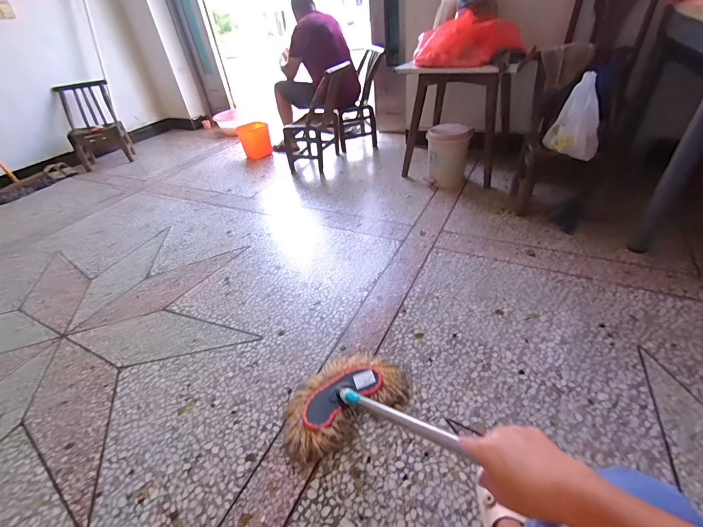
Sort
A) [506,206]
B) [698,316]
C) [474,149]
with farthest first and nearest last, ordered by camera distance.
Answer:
[474,149] > [506,206] > [698,316]

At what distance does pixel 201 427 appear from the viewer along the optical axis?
0.948 metres

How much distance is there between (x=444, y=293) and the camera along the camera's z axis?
1285 millimetres

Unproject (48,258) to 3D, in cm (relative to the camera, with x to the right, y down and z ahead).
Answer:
(-170.3, -2.6, 186.5)

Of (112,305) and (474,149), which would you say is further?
(474,149)

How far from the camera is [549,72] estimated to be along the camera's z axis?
1.478m

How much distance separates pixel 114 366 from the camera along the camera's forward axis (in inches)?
45.95

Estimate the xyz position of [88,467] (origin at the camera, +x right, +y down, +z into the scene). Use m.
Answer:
(-0.714, 0.555, 0.900)

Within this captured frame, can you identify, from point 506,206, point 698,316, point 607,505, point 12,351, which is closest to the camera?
point 607,505

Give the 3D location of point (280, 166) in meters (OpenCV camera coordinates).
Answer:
(-0.567, -0.772, 2.630)

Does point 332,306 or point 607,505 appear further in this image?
point 332,306

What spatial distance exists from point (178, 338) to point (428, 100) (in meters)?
2.164

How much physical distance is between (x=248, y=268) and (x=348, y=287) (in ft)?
1.650

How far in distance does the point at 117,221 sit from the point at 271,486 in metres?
2.022

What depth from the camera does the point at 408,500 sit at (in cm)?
76.5

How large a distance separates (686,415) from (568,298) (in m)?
0.446

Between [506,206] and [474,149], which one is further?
[474,149]

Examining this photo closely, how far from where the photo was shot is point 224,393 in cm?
103.1

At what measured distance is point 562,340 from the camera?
1.064 m

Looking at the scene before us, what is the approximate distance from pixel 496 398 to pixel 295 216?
1406 mm

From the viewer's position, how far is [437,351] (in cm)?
107.6

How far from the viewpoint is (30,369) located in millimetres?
1212

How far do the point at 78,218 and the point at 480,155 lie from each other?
2.680 meters
